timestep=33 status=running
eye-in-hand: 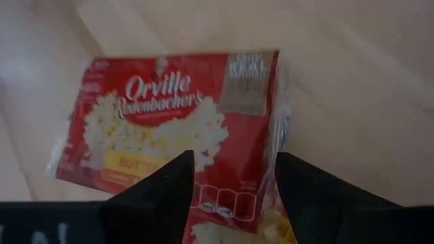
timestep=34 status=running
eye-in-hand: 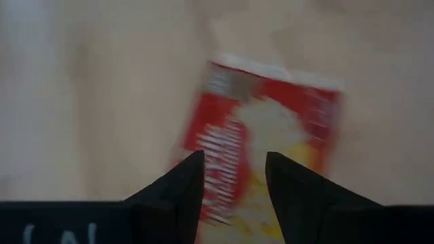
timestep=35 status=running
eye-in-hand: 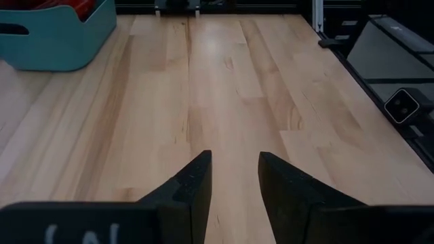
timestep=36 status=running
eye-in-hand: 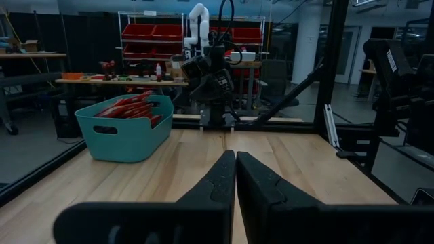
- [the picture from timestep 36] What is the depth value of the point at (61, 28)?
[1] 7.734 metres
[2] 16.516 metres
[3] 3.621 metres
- 3
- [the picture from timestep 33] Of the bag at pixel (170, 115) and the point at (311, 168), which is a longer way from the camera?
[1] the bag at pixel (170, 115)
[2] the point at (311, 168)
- 1
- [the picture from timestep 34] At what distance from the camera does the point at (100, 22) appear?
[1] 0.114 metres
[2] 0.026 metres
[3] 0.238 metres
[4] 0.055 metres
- 3
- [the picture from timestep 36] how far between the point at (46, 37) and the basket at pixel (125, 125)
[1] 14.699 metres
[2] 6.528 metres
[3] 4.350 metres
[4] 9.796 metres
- 3
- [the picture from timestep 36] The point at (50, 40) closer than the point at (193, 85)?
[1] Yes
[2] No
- 2
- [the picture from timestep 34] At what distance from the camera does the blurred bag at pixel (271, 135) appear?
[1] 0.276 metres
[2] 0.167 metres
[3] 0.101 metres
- 2
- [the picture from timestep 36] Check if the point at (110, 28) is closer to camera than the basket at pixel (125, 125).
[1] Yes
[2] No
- 2
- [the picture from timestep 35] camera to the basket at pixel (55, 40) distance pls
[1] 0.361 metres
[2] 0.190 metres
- 1
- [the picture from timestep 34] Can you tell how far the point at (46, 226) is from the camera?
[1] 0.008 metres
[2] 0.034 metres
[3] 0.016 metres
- 2
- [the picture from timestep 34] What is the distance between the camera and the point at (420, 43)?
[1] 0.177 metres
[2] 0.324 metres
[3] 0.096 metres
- 1
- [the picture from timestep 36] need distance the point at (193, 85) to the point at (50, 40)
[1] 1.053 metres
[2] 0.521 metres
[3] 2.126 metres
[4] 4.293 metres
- 4
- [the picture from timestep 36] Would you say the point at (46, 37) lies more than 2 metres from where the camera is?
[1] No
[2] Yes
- 2
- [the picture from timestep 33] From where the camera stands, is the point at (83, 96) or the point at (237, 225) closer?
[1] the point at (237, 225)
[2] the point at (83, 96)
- 1
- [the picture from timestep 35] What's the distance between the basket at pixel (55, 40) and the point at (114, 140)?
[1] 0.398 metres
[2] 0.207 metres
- 2
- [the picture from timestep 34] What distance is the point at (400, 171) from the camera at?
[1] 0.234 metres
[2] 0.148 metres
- 2
